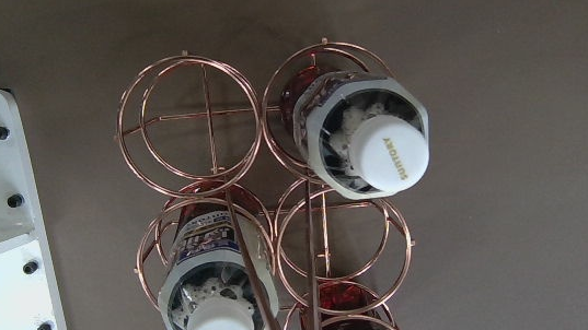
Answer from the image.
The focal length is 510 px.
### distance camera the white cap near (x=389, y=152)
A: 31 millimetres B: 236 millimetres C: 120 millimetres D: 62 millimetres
B

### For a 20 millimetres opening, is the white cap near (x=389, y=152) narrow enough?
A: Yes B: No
B

